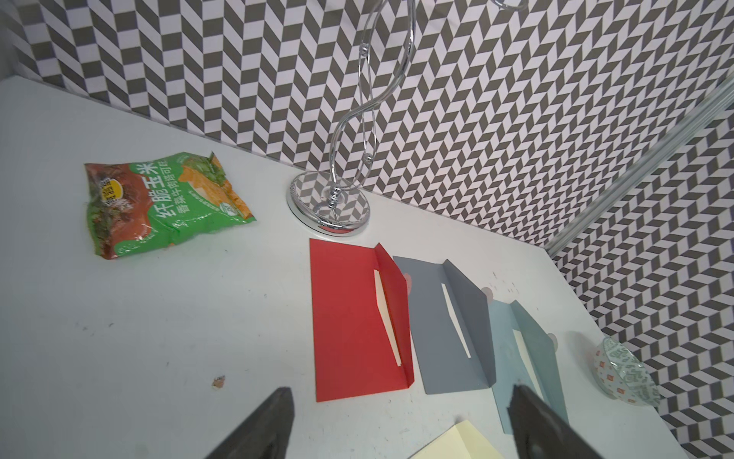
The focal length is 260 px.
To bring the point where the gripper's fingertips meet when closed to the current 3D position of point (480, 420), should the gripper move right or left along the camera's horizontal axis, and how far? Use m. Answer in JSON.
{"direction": "right", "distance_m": 0.120}

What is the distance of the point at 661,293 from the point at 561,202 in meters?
0.299

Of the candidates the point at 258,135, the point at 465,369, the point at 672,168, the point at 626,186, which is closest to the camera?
the point at 465,369

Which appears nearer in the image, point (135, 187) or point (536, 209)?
point (135, 187)

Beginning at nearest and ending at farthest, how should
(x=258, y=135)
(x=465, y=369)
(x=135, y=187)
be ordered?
(x=135, y=187)
(x=465, y=369)
(x=258, y=135)

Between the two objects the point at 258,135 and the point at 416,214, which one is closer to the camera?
the point at 258,135

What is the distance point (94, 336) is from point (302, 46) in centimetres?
43.2

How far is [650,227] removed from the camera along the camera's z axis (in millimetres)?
651

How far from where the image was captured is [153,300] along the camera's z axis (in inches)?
10.45

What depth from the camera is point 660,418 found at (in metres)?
0.559

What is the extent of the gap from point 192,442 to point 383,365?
197 mm

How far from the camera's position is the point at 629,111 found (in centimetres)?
57.4

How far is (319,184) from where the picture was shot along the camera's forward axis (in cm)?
49.6

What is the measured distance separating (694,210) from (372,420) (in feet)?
2.692

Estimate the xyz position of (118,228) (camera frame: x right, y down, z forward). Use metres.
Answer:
(-0.273, -0.018, 0.258)

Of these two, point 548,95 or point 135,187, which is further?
point 548,95

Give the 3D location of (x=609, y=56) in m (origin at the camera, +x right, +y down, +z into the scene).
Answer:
(0.416, -0.342, 0.489)

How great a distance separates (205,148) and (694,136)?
3.495 feet

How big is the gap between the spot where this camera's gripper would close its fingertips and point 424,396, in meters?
0.272

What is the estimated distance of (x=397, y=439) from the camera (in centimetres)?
28.3

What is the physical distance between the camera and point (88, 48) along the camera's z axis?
36.9cm

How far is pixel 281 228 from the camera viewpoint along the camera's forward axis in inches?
16.09

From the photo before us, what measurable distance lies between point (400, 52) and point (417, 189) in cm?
26.8

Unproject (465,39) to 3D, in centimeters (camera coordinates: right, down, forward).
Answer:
(12.8, -33.1, 43.6)

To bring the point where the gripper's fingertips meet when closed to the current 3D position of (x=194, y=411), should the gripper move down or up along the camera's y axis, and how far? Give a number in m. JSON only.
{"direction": "down", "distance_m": 0.085}

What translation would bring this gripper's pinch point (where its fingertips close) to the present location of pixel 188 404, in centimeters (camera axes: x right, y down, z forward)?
(-17.9, 8.0, 13.1)

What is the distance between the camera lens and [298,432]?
9.77 inches
